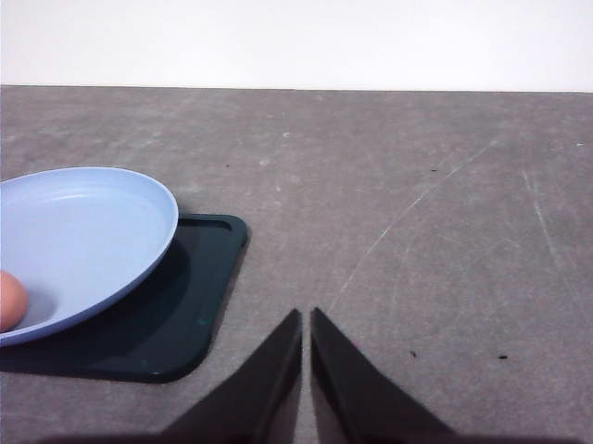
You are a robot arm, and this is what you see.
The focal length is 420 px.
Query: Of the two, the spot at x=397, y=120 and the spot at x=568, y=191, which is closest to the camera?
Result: The spot at x=568, y=191.
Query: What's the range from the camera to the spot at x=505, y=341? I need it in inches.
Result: About 10.3 inches.
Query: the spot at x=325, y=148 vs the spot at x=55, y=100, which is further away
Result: The spot at x=55, y=100.
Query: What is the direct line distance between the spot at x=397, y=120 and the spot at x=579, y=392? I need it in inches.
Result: About 16.5 inches.
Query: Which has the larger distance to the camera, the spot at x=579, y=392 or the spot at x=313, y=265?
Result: The spot at x=313, y=265.
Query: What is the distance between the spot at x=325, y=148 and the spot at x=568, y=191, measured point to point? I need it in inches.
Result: About 10.2 inches.
